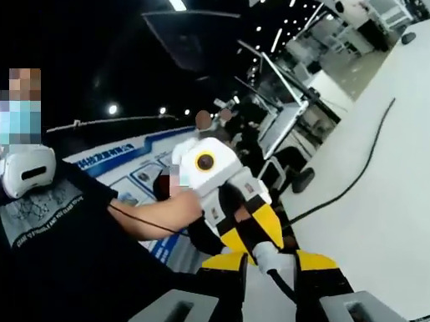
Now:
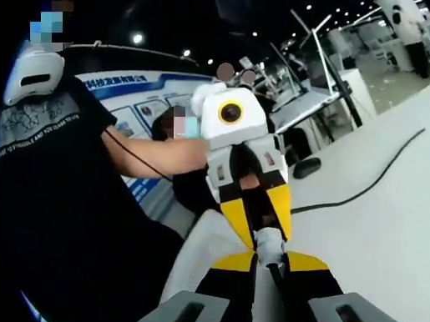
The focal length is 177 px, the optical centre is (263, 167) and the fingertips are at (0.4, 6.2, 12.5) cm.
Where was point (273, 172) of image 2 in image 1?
[254, 197]
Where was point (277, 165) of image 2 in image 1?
[256, 190]
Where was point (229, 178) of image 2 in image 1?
[222, 215]
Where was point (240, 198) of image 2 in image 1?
[233, 227]
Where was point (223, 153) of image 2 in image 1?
[212, 196]
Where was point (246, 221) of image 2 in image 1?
[243, 244]
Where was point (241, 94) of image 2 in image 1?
[209, 144]
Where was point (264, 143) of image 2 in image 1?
[242, 176]
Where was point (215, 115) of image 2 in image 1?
[193, 168]
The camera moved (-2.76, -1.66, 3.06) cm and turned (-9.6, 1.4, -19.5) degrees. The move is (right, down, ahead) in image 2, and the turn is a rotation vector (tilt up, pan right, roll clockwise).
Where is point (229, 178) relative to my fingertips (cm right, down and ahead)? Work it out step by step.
Match in image 1: (222, 215)
Lens distortion: too large to triangulate
Depth ≈ 17.6 cm
Right of the camera ≈ -3.5 cm
Down from the camera ≈ 1.2 cm
Offset = (right, down, depth) − fingertips = (-3.5, 1.2, 17.6) − (0.4, 6.2, 12.5) = (-3.9, -5.0, 5.1) cm
Would closing now pinch that exact spot? no
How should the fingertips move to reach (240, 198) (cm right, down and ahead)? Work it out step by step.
Match in image 1: (233, 227)
Lens distortion: too large to triangulate
Depth ≈ 15.9 cm
Right of the camera = (x − centre x) × depth / focal length = (240 − 263) × 15.9 / 177 = -2.1 cm
Down from the camera = (y − centre y) × depth / focal length = (198 − 167) × 15.9 / 177 = 2.8 cm
Offset = (right, down, depth) − fingertips = (-2.1, 2.8, 15.9) − (0.4, 6.2, 12.5) = (-2.5, -3.4, 3.4) cm
Would closing now pinch that exact spot? no
